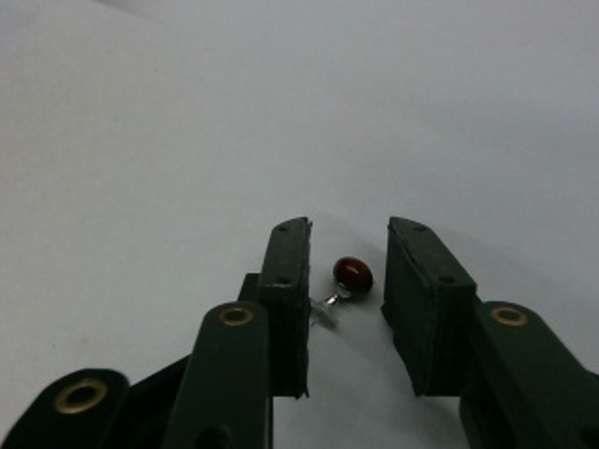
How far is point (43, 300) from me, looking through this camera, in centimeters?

12.7

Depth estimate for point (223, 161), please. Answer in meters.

0.142

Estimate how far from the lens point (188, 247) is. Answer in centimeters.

12.8

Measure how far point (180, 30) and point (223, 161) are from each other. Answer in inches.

3.2

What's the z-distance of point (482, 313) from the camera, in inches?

2.6

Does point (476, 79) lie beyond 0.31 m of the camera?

no

